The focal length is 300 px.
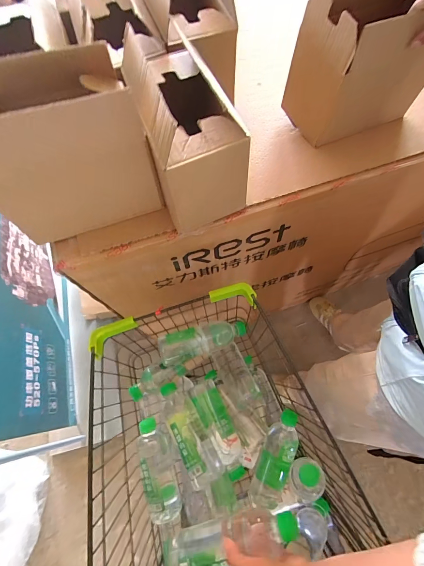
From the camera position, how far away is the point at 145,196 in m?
0.524

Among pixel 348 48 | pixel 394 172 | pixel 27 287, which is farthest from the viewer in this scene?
pixel 27 287

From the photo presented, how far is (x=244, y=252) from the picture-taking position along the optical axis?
68.4 centimetres

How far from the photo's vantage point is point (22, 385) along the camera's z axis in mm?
857

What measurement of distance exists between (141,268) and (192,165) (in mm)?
277

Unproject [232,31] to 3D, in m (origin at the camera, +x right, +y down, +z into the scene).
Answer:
(0.037, -0.440, 0.505)

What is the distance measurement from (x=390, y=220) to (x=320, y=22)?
54.7 cm

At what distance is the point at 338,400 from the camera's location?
1.975ft

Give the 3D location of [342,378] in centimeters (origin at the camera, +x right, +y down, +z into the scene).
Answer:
(25.7, 18.6, 57.3)

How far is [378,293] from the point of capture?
133.2 centimetres

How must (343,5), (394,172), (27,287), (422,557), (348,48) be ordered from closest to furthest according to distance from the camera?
(422,557) < (348,48) < (343,5) < (394,172) < (27,287)

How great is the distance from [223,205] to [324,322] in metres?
0.867

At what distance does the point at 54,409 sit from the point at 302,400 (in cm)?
80.3

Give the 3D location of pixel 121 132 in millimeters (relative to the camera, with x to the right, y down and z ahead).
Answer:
(-120, -203, 403)

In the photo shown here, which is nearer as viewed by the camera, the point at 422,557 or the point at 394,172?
the point at 422,557

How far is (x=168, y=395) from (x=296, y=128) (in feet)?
2.067

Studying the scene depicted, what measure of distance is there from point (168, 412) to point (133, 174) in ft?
1.525

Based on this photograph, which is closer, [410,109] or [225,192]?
[225,192]

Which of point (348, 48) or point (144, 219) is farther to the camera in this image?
point (144, 219)

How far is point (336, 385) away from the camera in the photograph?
1.947 ft

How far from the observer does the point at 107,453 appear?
1.058 meters

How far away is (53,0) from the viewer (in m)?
0.524

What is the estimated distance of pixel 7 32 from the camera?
51.3 cm
